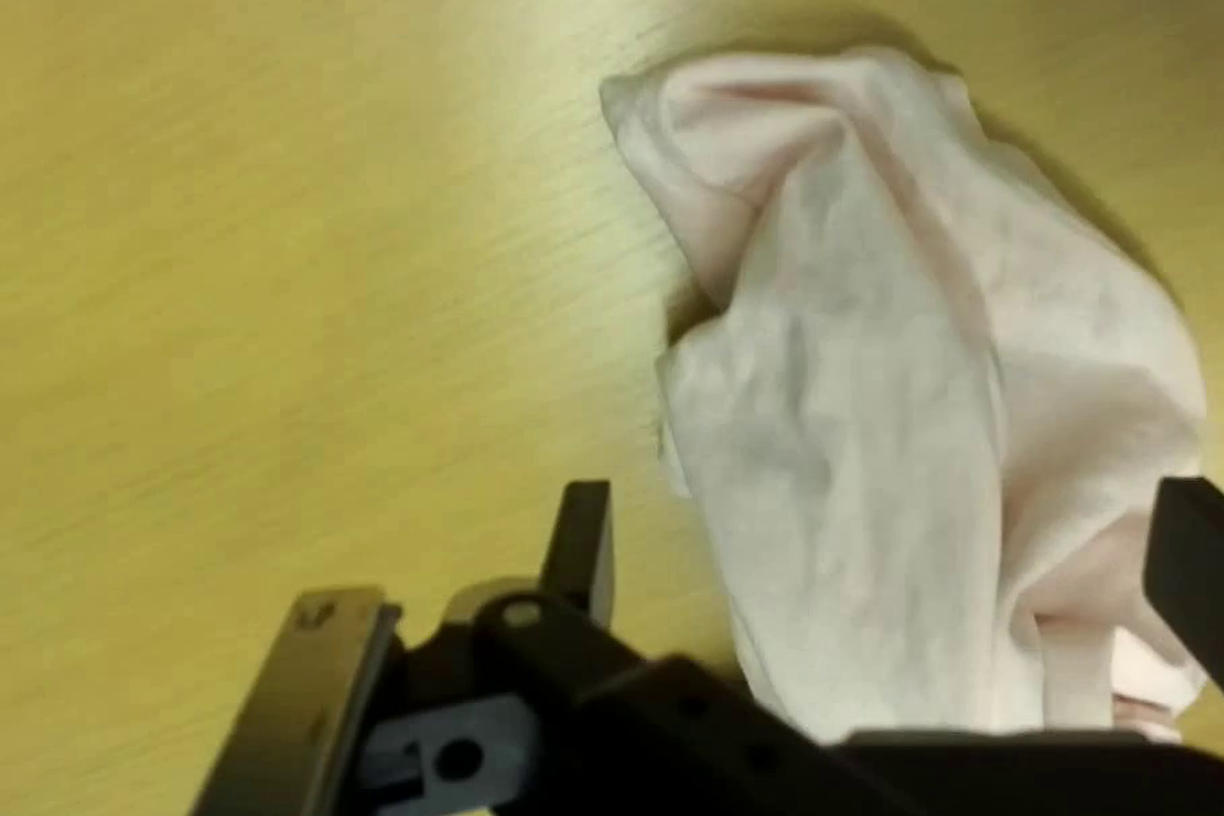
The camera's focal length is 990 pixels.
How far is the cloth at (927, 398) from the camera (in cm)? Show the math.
Actual size: about 18.0 cm
Edge pixels: (664, 445), (1194, 351)
Apparent size = sqrt((1194 - 664)^2 + (445 - 351)^2) = 538 px
Depth = focal length * actual size / apparent size = 990 * 18.0 / 538 = 33.1 cm
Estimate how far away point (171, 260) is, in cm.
34.8
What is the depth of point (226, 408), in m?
0.373
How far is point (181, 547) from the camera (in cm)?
40.0
